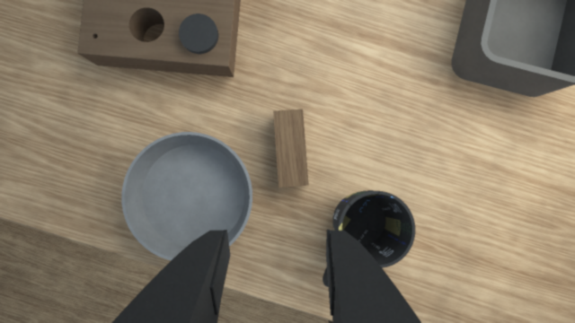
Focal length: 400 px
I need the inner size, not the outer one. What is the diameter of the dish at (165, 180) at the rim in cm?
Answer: around 13.2 cm
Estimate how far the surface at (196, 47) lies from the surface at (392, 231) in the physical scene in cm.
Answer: around 28.7 cm
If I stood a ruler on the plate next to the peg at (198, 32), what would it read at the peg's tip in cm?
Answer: around 0.9 cm
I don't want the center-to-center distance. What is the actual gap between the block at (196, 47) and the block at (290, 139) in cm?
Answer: around 6.5 cm
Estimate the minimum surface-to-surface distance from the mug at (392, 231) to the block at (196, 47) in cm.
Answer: around 18.6 cm
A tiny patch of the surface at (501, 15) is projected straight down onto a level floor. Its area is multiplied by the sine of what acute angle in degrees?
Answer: around 90 deg
